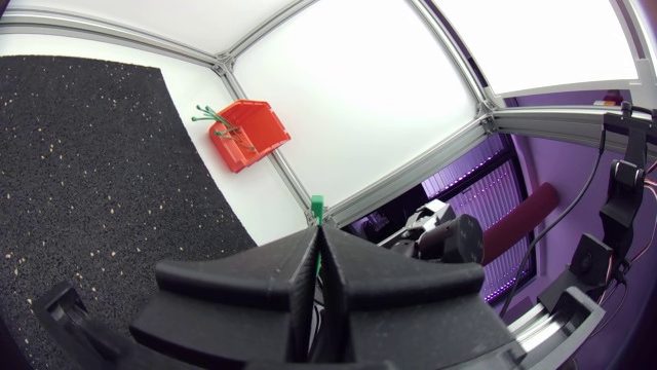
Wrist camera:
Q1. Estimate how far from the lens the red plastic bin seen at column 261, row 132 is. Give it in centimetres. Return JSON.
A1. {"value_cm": 71.1}

